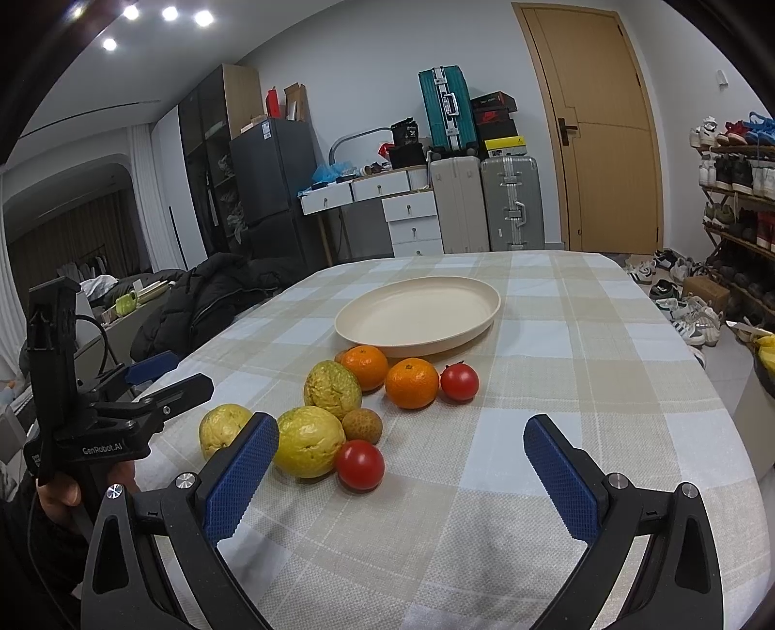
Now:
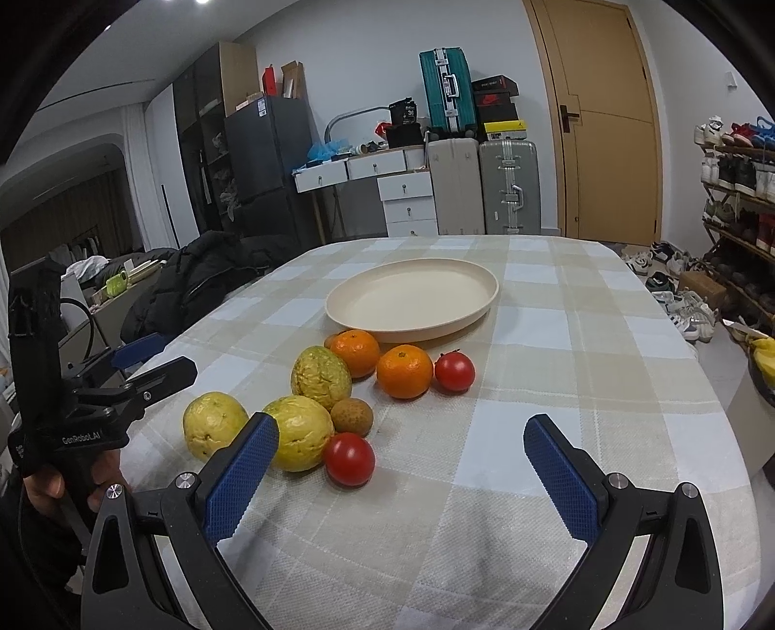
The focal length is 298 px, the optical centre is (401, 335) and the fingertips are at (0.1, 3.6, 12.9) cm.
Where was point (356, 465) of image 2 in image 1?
[367, 470]
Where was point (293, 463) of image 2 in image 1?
[306, 469]
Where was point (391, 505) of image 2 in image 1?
[399, 508]
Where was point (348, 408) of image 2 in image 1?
[358, 417]
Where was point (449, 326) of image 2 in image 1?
[454, 340]
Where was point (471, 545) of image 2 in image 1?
[475, 545]
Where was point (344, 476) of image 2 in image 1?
[355, 481]
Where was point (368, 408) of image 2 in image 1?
[378, 417]
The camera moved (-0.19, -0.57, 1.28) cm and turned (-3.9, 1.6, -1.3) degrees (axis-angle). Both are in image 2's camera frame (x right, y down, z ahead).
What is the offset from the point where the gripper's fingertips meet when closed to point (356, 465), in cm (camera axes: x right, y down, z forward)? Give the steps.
In image 1: (367, 470)
Lens distortion: small
Without the rotation = (367, 470) rotated by (3.9, -1.6, 1.3) degrees = (357, 446)
Shift in y = 446 - 465 = -19 px
Pixels from centre = 446 - 335 = 111 px
Depth = (focal length * move down - pixels from centre * move ahead) / shift = (298 * (-0.57) - 111 * 1.28) / (-19) = (-169.86 - 142.08) / (-19) = -311.94 / (-19) = 16.4 cm
Right of the camera ~ -2.6 cm
Down from the camera ~ 7.7 cm
From the fingertips = (right, down, depth) - fingertips = (-2.6, 7.7, 16.4) - (0.1, 3.6, 12.9) = (-2.7, 4.1, 3.5) cm
Between the fingers? no
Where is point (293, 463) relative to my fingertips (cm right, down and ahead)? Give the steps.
In image 1: (306, 469)
Lens distortion: noticeable, but triangulation still works here
Without the rotation = (306, 469) rotated by (3.9, -1.6, 1.3) degrees = (297, 444)
Shift in y = 444 - 463 = -19 px
Pixels from centre = 444 - 335 = 109 px
Depth = (focal length * move down - pixels from centre * move ahead) / shift = (298 * (-0.57) - 109 * 1.28) / (-19) = (-169.86 - 139.52) / (-19) = -309.38 / (-19) = 16.3 cm
Right of the camera ~ -6.6 cm
Down from the camera ~ 7.9 cm
From the fingertips = (right, down, depth) - fingertips = (-6.6, 7.9, 16.3) - (0.1, 3.6, 12.9) = (-6.7, 4.3, 3.4) cm
Between the fingers? no
